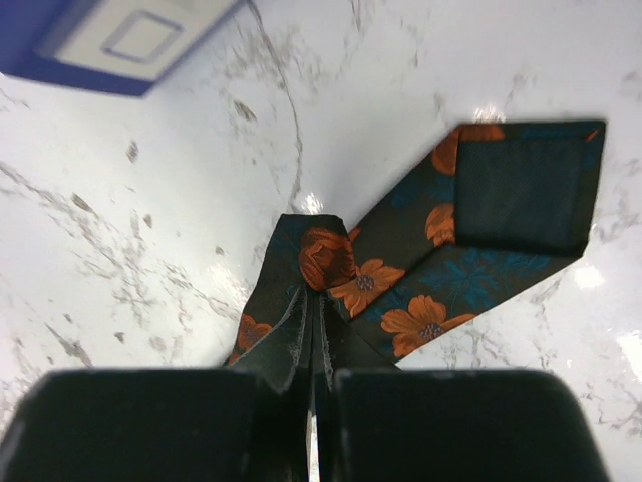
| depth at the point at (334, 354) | 8.5 cm |
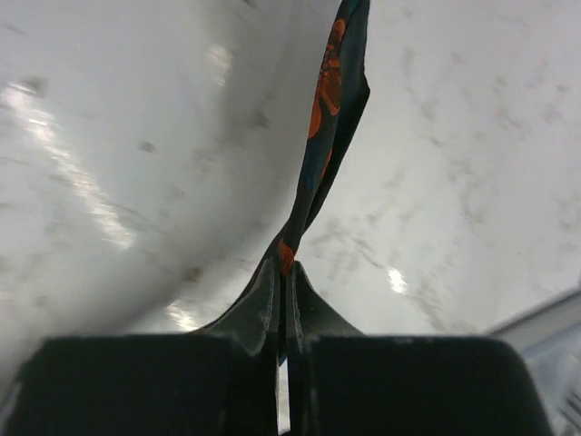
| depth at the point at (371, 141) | 20.6 cm |
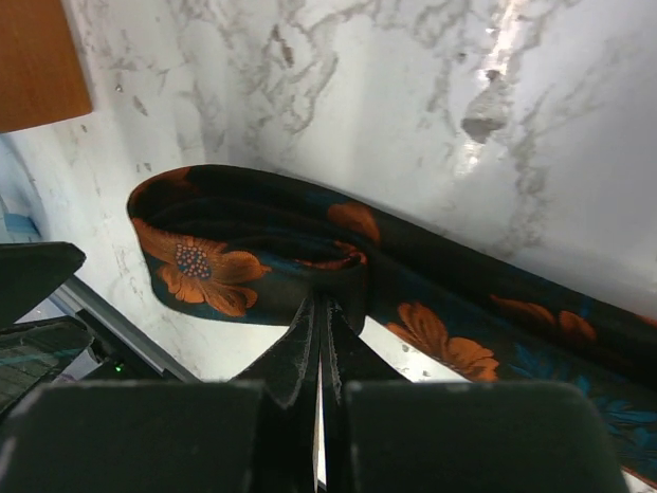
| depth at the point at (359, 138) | 13.0 cm |
